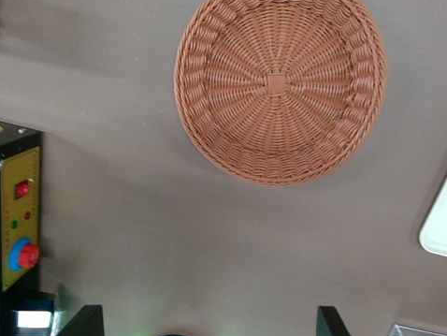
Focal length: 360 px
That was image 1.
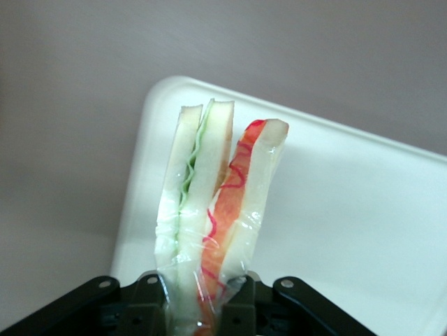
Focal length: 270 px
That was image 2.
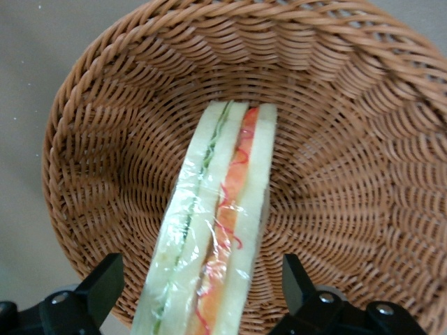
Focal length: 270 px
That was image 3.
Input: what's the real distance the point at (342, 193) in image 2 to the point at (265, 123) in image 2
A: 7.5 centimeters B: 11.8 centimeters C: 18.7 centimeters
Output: C
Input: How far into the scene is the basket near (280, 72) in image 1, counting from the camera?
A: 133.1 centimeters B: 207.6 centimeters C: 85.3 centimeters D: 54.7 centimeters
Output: D
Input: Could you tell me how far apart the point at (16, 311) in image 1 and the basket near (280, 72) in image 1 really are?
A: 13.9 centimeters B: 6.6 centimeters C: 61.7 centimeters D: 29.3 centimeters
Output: C
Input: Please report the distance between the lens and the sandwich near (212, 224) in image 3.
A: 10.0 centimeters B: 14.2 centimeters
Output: B
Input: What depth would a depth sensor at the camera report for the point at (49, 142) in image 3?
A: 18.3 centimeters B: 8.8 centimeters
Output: A
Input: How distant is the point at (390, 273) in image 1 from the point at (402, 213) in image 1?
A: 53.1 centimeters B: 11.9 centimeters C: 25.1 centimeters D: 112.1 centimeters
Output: B
